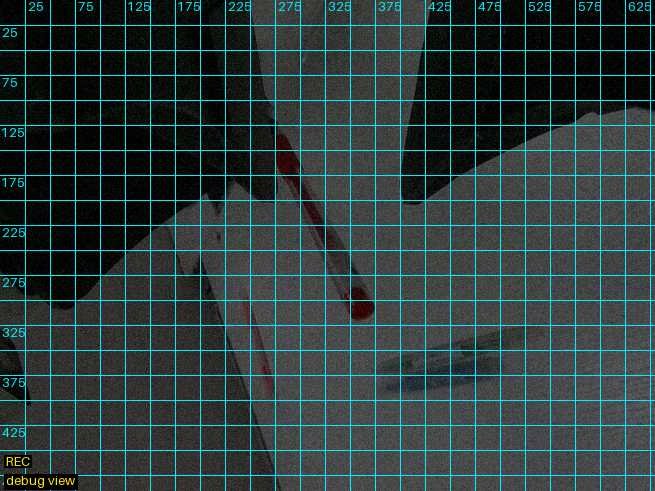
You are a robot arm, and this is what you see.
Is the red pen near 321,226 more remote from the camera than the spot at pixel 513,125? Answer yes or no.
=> Yes
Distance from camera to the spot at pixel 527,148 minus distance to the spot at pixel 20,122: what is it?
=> About 195 mm further away.
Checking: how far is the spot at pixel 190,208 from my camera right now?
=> I'd say 646 mm.
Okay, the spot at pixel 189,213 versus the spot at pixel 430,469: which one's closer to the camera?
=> The spot at pixel 430,469 is in front.
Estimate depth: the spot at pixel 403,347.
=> About 322 mm.
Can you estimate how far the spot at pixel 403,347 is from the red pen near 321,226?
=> Straight line: 197 mm.
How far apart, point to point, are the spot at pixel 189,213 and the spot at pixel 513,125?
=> 631 mm or so.
